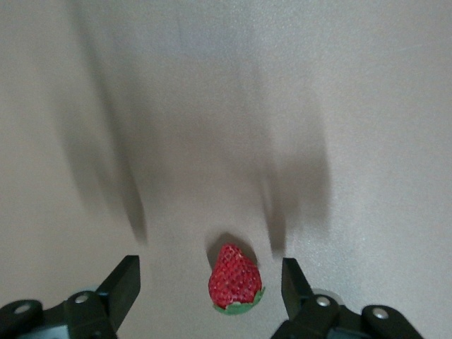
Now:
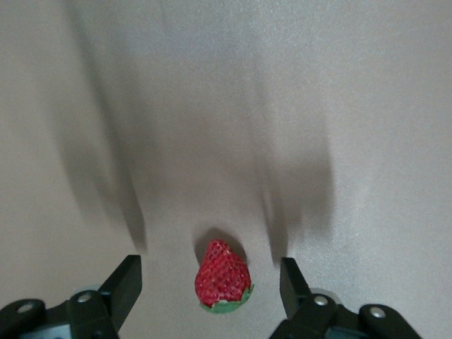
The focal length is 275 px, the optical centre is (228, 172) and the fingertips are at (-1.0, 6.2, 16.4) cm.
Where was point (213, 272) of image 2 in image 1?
[227, 275]
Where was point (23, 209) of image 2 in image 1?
[27, 205]
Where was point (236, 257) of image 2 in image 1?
[247, 261]
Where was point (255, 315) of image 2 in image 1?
[265, 316]
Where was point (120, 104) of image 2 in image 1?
[124, 103]
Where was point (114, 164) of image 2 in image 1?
[118, 162]
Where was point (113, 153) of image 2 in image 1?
[116, 151]
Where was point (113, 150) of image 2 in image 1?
[116, 148]
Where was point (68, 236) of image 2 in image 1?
[72, 233]
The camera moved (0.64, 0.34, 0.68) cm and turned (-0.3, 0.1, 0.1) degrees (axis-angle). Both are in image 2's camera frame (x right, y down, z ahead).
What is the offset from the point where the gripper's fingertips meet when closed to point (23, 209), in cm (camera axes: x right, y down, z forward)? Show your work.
Same point in image 1: (27, 205)
Lens distortion: small
Without the rotation = (27, 205) rotated by (0.3, -0.1, -0.1) degrees = (26, 204)
Parallax in y = 204 − 209 = -5 px, too small to triangulate
Depth ≈ 16.9 cm
Right of the camera ≈ -12.8 cm
Down from the camera ≈ 2.3 cm
From the fingertips = (right, down, depth) − fingertips = (-12.8, 2.3, 16.9) − (-1.0, 6.2, 16.4) = (-11.8, -3.9, 0.5) cm
Would closing now pinch that exact spot? no
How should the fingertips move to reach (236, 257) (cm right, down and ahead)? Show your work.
Same point in image 1: (247, 261)
Lens distortion: small
Without the rotation = (247, 261) rotated by (0.3, -0.1, -0.1) degrees = (247, 259)
Parallax in x = 247 − 236 = 11 px
Pixels from centre = 247 − 228 = 19 px
Depth = (focal length × move right − pixels from centre × move ahead) / parallax = (275 × 0.64 − 19 × 0.68) / 11 = (176 − 12.92) / 11 = 163.08 / 11 = 14.8 cm
Right of the camera = (x − centre x) × depth / focal length = (236 − 228) × 14.8 / 275 = 0.4 cm
Down from the camera = (y − centre y) × depth / focal length = (257 − 172) × 14.8 / 275 = 4.6 cm
From the fingertips = (right, down, depth) − fingertips = (0.4, 4.6, 14.8) − (-1.0, 6.2, 16.4) = (1.4, -1.6, -1.6) cm
Would closing now pinch that exact spot? maybe
